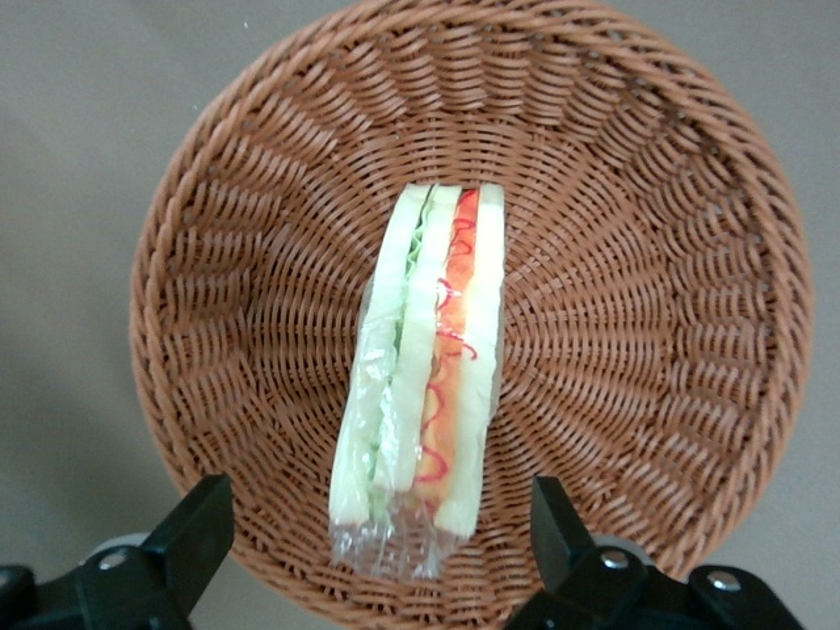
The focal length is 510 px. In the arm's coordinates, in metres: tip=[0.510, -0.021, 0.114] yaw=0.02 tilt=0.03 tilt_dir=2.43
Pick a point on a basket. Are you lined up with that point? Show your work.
Basket: at (630, 328)
Where the gripper would land: (385, 484)
Offset right in the picture ≈ 0.116 m
Offset up in the picture ≈ 0.034 m
Picture right, in the arm's axes = (cos(yaw), sin(yaw)) = (cos(0.02), sin(0.02)) = (1.000, 0.020)
Picture up, in the arm's axes = (-sin(yaw), cos(yaw)) = (-0.020, 1.000)
Move = offset right × picture right + offset up × picture up = 0.116 × (1.000, 0.020) + 0.034 × (-0.020, 1.000) = (0.115, 0.036) m
Goal = tip + move = (0.510, -0.021) + (0.115, 0.036) = (0.625, 0.015) m
Length of the move = √(0.115² + 0.036²) = 0.121 m
Lined up (within 0.02 m)? 0.121 ≥ 0.02, so no
